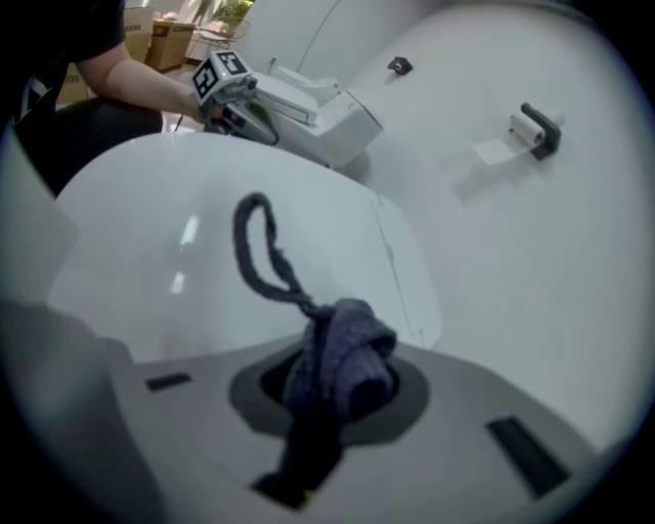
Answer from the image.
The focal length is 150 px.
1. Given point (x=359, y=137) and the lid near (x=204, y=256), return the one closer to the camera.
lid near (x=204, y=256)
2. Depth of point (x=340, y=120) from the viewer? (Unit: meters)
0.531
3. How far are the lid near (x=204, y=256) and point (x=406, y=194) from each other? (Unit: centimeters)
74.6
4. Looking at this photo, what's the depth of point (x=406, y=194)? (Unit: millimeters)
628
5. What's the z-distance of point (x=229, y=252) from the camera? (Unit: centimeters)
13.4
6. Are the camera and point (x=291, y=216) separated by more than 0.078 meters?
Yes
